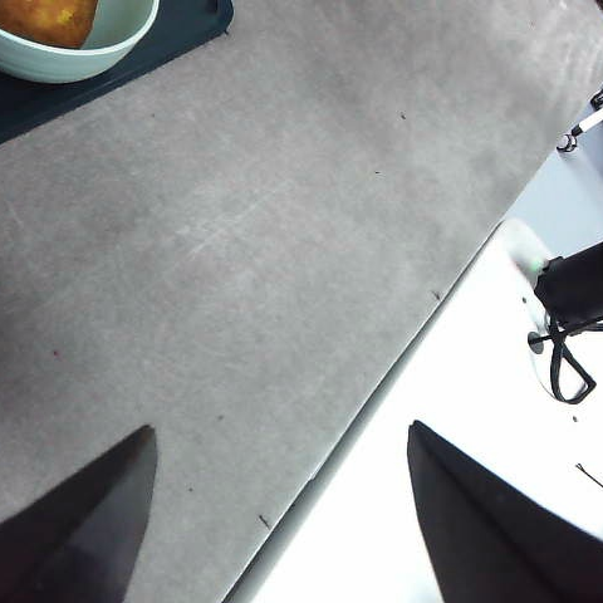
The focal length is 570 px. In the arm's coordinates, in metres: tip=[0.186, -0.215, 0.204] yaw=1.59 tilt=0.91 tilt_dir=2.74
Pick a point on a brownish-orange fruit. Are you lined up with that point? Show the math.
Brownish-orange fruit: at (47, 21)
Going straight down, the gripper lands at: (108, 515)
Offset right in the image ≈ -0.072 m
Offset up in the image ≈ 0.227 m
Image right, in the arm's axes = (cos(yaw), sin(yaw)) = (cos(1.59), sin(1.59)) = (-0.019, 1.000)
Image up, in the arm's axes = (-sin(yaw), cos(yaw)) = (-1.000, -0.019)
Move = offset right · image right + offset up · image up = -0.072 · (-0.019, 1.000) + 0.227 · (-1.000, -0.019) = (-0.226, -0.076) m
Target = tip + move = (0.186, -0.215) + (-0.226, -0.076) = (-0.040, -0.291) m
Length of the move = √((-0.226)² + (-0.076)²) = 0.238 m
Lined up (within 0.02 m)? 0.238 ≥ 0.02, so no
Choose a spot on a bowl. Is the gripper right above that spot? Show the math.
Bowl: at (122, 21)
Going straight down, the gripper lands at: (108, 515)
Offset right in the image ≈ -0.036 m, after correcting for the viewing angle (in raw pixels, the point is right of the landing spot)
Offset up in the image ≈ 0.258 m
Image right, in the arm's axes = (cos(yaw), sin(yaw)) = (cos(1.59), sin(1.59)) = (-0.019, 1.000)
Image up, in the arm's axes = (-sin(yaw), cos(yaw)) = (-1.000, -0.019)
Move = offset right · image right + offset up · image up = -0.036 · (-0.019, 1.000) + 0.258 · (-1.000, -0.019) = (-0.257, -0.041) m
Target = tip + move = (0.186, -0.215) + (-0.257, -0.041) = (-0.071, -0.256) m
Length of the move = √((-0.257)² + (-0.041)²) = 0.260 m
Lined up (within 0.02 m)? 0.260 ≥ 0.02, so no
